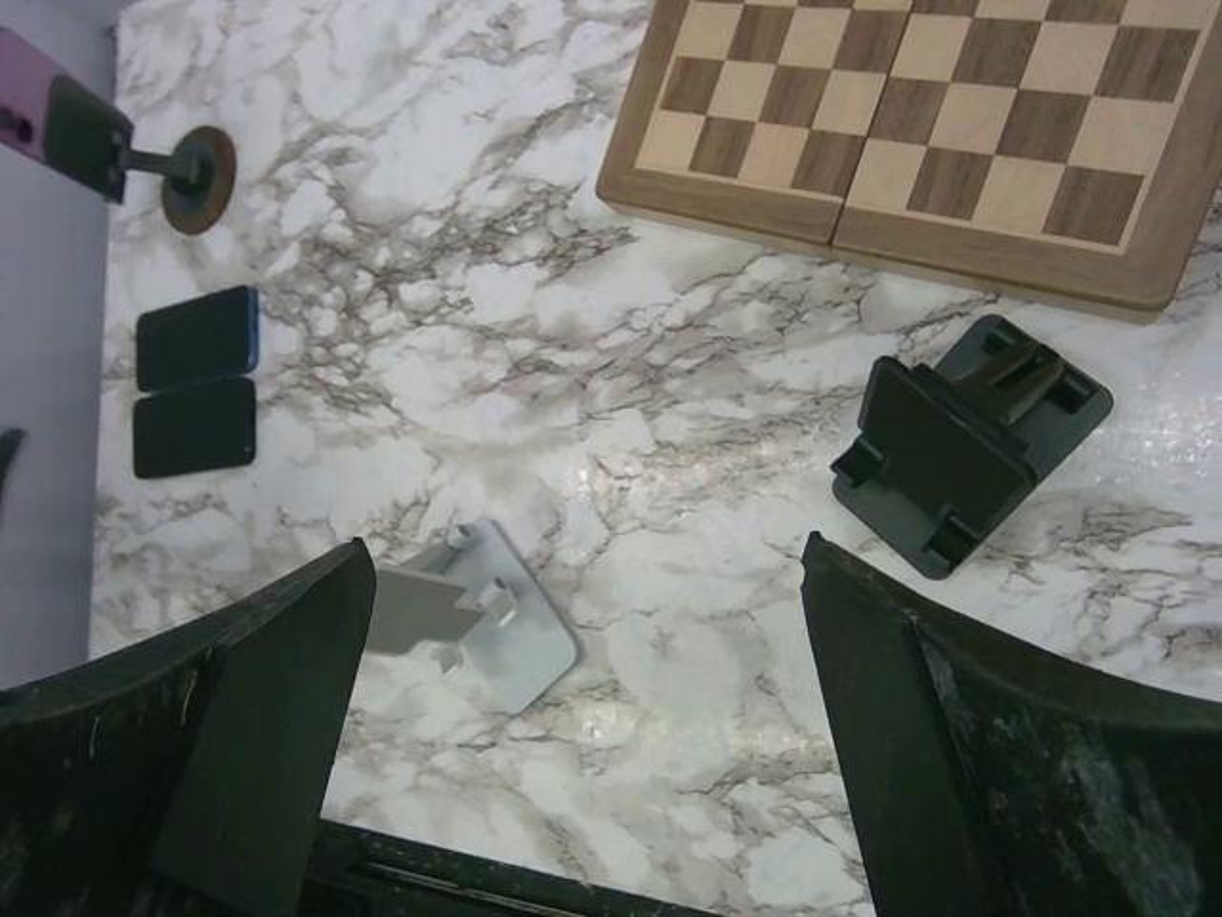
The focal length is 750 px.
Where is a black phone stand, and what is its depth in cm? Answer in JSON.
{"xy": [965, 434], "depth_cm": 25.3}
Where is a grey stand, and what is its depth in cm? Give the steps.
Position in the image: (464, 597)
Edge pixels: (411, 559), (520, 712)
Size in the image = √((520 - 411)² + (712 - 559)²) = 188 px
Physical size ≈ 11.4 cm
Depth = focal length · physical size / size in the image = 750 · 11.4 / 188 = 45.5 cm
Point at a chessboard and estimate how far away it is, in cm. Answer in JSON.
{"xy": [1003, 144], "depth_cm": 33.4}
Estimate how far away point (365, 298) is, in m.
0.54
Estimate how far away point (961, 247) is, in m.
0.34
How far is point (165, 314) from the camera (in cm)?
63.2
